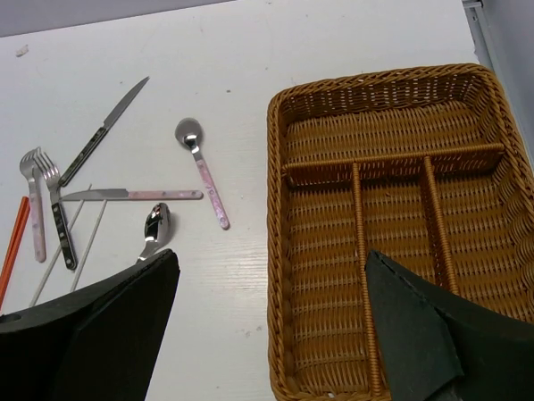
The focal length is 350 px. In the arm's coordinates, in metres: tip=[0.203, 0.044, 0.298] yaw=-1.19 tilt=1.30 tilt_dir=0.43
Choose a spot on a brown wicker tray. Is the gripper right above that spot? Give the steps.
Brown wicker tray: at (399, 162)
Where the gripper would land: (321, 328)
Offset right in the picture ≈ 0.102 m
Offset up in the picture ≈ 0.185 m
Picture right, in the arm's axes = (cos(yaw), sin(yaw)) = (cos(-1.19), sin(-1.19)) = (0.372, -0.928)
Picture up, in the arm's axes = (-sin(yaw), cos(yaw)) = (0.928, 0.372)
Move = offset right × picture right + offset up × picture up = 0.102 × (0.372, -0.928) + 0.185 × (0.928, 0.372) = (0.210, -0.026) m
Goal = tip + move = (0.203, 0.044) + (0.210, -0.026) = (0.413, 0.018) m
Distance to move = √(0.210² + (-0.026)²) = 0.212 m
Lined up (within 0.02 m)? 0.212 ≥ 0.02, so no
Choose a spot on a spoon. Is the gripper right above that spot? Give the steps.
Spoon: at (157, 223)
Where the gripper would land: (321, 328)
Offset right in the picture ≈ -0.216 m
Offset up in the picture ≈ 0.135 m
Picture right, in the arm's axes = (cos(yaw), sin(yaw)) = (cos(-1.19), sin(-1.19)) = (0.372, -0.928)
Picture up, in the arm's axes = (-sin(yaw), cos(yaw)) = (0.928, 0.372)
Move = offset right × picture right + offset up × picture up = -0.216 × (0.372, -0.928) + 0.135 × (0.928, 0.372) = (0.045, 0.251) m
Goal = tip + move = (0.203, 0.044) + (0.045, 0.251) = (0.248, 0.295) m
Distance to move = √(0.045² + 0.251²) = 0.255 m
Lined up (within 0.02 m)? 0.255 ≥ 0.02, so no
